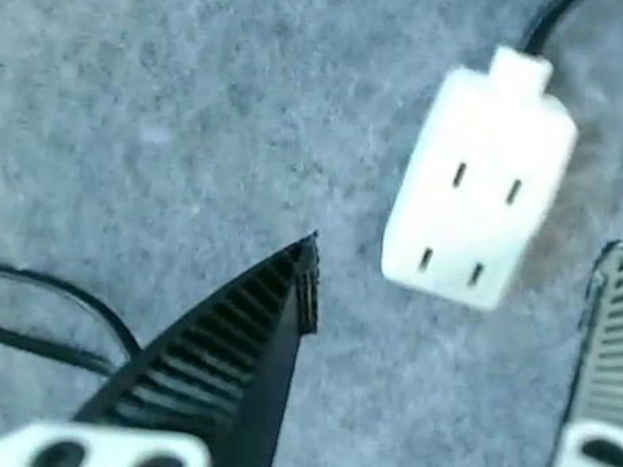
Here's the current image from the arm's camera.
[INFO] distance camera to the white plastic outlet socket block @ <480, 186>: 127 mm
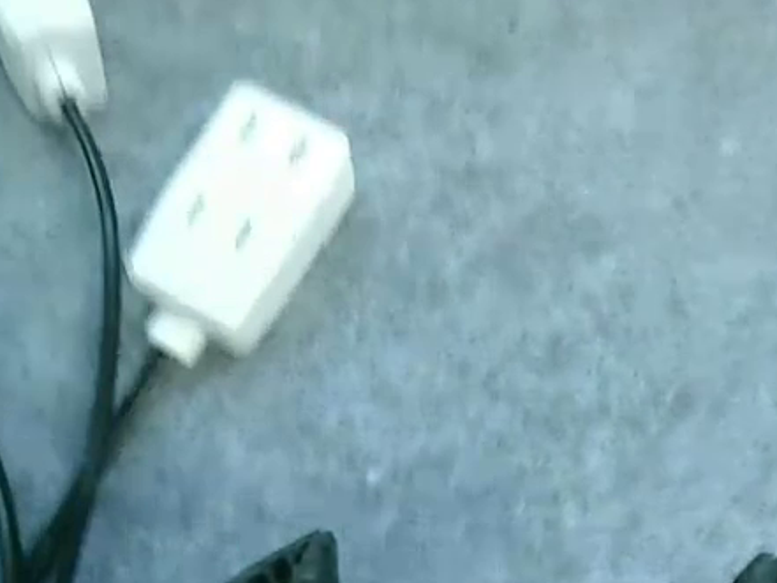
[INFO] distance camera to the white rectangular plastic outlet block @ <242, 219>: 161 mm
